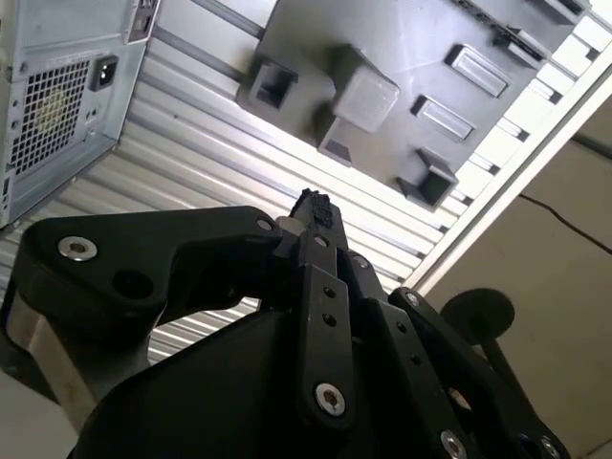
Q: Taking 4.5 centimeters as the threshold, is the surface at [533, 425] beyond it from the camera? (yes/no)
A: Yes.
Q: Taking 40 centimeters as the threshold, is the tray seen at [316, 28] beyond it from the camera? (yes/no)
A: No.
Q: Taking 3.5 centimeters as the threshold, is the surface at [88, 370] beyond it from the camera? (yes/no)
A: Yes.
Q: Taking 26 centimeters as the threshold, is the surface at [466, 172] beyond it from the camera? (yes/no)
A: Yes.
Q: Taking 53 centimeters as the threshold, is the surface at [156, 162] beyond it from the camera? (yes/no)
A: No.
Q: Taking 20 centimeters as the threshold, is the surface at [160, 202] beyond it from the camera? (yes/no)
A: Yes.
